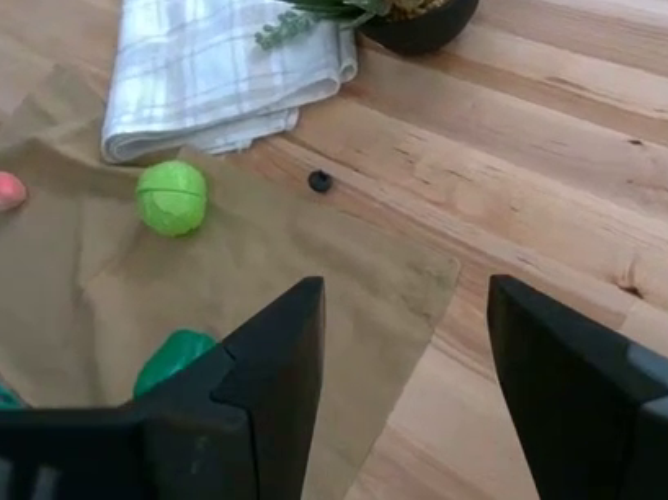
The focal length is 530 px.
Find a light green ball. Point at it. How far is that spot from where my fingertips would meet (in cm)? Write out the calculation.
Where the fingertips would meet: at (412, 296), depth ~ 10.9 cm
Light green ball: at (173, 183), depth ~ 36.1 cm
Forward = object depth - fingertip depth = 36.1 - 10.9 = 25.2 cm
Right of the fingertips ~ -13.8 cm
Down from the fingertips ~ -3.3 cm
Total distance = sqrt(forward**2 + right**2 + down**2) = sqrt(25.2**2 + (-13.8)**2 + (-3.3)**2) = 28.9 cm
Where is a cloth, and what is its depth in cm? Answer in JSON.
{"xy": [209, 92], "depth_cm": 40.1}
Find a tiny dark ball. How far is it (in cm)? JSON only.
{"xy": [322, 180], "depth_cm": 36.6}
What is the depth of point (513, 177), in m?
0.332
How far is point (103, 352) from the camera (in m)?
0.365
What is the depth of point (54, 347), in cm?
38.4
